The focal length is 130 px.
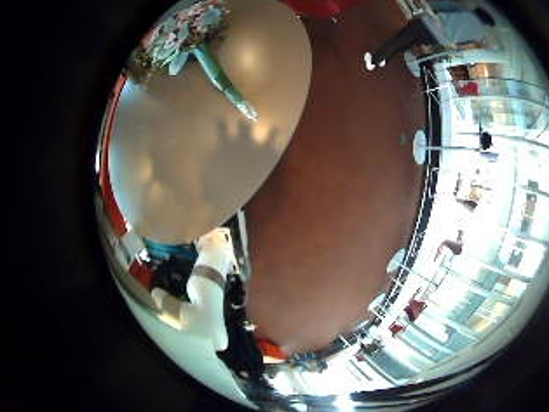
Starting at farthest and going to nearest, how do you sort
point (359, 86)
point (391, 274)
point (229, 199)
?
point (391, 274)
point (359, 86)
point (229, 199)

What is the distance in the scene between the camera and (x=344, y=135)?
87.2 cm

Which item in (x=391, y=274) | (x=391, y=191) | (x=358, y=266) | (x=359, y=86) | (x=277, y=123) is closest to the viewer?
(x=277, y=123)

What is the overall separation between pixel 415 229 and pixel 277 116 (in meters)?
2.953

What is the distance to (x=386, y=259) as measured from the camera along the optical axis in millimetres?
1618

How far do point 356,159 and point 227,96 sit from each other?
1126mm

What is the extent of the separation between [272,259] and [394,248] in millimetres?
2063

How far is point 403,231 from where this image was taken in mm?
1502

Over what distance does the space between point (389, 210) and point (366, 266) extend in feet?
2.985

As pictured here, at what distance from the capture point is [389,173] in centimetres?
108.8

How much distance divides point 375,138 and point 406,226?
5.789 feet

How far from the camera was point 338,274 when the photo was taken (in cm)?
144.4

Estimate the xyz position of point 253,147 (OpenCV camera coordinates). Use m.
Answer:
(-0.055, -0.131, 0.297)

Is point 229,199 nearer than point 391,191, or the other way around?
point 229,199

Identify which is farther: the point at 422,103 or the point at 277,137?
the point at 422,103

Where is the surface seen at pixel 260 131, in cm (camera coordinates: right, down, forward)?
(-4.3, -16.6, 28.5)

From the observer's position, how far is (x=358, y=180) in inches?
41.34

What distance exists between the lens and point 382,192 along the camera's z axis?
116.5 centimetres

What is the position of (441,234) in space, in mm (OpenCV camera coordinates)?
(2719, 739, 1012)

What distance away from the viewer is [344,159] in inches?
37.33

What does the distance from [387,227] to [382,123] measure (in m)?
1.440

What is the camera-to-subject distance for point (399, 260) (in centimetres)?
178.1

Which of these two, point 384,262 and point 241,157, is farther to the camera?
point 384,262
